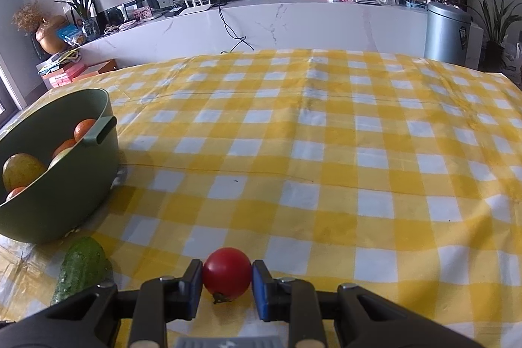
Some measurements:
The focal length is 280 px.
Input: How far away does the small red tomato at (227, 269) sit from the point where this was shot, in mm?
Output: 135 mm
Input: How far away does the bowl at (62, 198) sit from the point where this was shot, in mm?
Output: 200 mm
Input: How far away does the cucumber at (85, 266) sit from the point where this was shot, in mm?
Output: 175 mm
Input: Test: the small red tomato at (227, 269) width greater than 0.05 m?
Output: no
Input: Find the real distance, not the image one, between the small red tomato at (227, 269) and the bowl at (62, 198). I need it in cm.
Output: 15 cm
